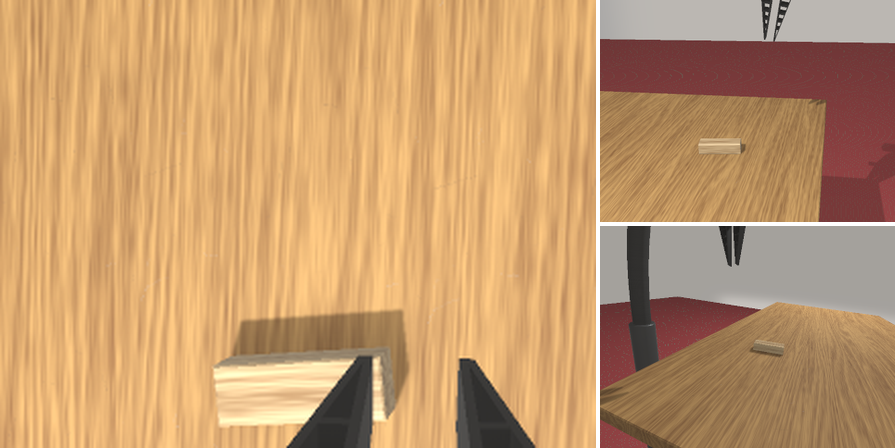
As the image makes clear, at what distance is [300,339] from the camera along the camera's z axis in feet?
1.43

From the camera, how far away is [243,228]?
0.44 metres

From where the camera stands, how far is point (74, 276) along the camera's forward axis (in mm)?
486

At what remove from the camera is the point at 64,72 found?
0.48 metres

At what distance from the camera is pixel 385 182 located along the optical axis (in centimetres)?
41.2

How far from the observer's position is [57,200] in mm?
487

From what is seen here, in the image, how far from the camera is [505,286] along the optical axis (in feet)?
1.29
